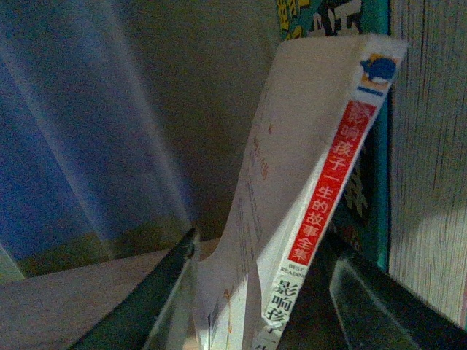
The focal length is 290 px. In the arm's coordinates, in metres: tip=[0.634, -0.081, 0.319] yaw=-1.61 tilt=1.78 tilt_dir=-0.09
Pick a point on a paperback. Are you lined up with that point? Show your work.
Paperback: at (292, 204)
Spot straight below the gripper: (258, 240)
Error right in the picture ≈ 0.012 m
Error up in the picture ≈ -0.017 m (measured parallel to the ground, though from here the point appears above the landing spot)
Picture right, in the arm's axes = (cos(yaw), sin(yaw)) = (cos(-1.61), sin(-1.61)) = (-0.039, -0.999)
Picture up, in the arm's axes = (-sin(yaw), cos(yaw)) = (0.999, -0.039)
Move = error right · picture right + error up · picture up = 0.012 · (-0.039, -0.999) + (-0.017) · (0.999, -0.039) = (-0.017, -0.011) m
Target = tip + move = (0.634, -0.081) + (-0.017, -0.011) = (0.617, -0.092) m
Length of the move = √((-0.017)² + (-0.011)²) = 0.02025 m
Lined up (within 0.02 m)? 0.02025 ≥ 0.02, so no
